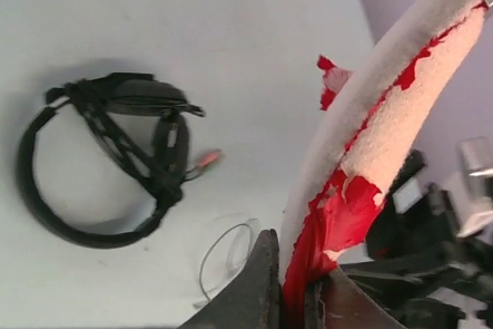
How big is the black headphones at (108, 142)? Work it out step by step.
Physical size ≈ 18.0 cm
Opposite edges: (80, 245), (127, 73)
Size in the image = √((127 − 80)² + (245 − 73)²) = 178 px
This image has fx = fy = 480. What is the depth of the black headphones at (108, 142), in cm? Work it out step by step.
Distance from the camera = focal length × physical size / size in the image = 480 × 18.0 / 178 = 48.5 cm
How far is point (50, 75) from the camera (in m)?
0.493
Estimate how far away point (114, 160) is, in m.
0.516
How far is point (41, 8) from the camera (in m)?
0.501
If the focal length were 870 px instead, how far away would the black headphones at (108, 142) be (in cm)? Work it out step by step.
Distance from the camera = focal length × physical size / size in the image = 870 × 18.0 / 178 = 88.0 cm
